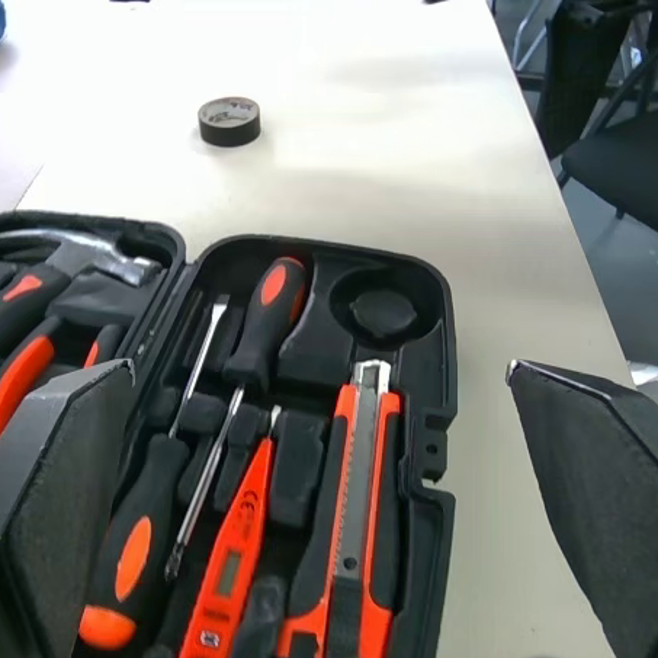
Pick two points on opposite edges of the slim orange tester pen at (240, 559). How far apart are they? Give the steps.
True size ≈ 1.7 cm
Edges: (212, 551), (257, 565)
Apparent size = √((257 − 212)² + (565 − 551)²) = 47 px
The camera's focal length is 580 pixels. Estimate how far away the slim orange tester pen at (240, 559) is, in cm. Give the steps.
Distance from the camera = focal length × true size / apparent size = 580 × 1.7 / 47 = 21.0 cm
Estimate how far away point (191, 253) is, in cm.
37.2
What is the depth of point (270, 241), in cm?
32.5
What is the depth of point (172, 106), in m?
0.514
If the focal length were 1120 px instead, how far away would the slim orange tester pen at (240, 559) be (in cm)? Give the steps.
Distance from the camera = focal length × true size / apparent size = 1120 × 1.7 / 47 = 40.5 cm
